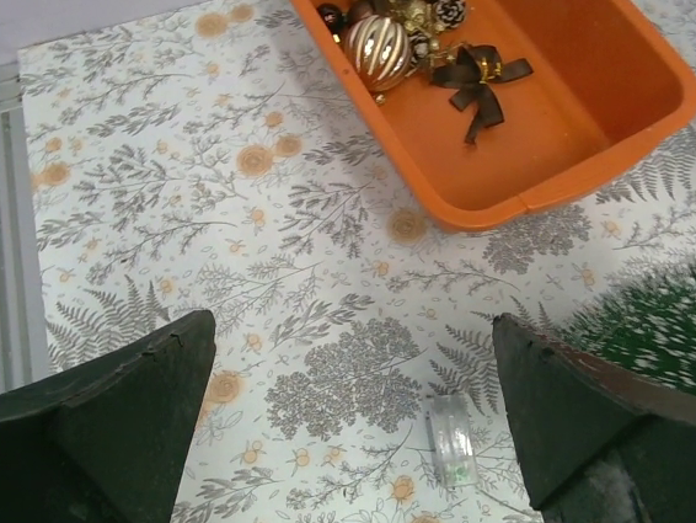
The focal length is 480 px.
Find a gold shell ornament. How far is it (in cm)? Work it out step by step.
Position in the image: (375, 44)
Endpoints: (361, 21), (399, 81)
Size in pixels = sqrt((399 - 361)^2 + (81 - 21)^2) = 71 px
Real size ≈ 7.1 cm
Depth = focal length * real size / size in pixels = 480 * 7.1 / 71 = 48.0 cm
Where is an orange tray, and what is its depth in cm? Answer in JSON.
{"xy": [610, 90], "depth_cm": 49.3}
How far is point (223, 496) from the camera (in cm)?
42.3
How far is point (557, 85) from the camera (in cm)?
54.2
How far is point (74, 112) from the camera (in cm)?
55.3
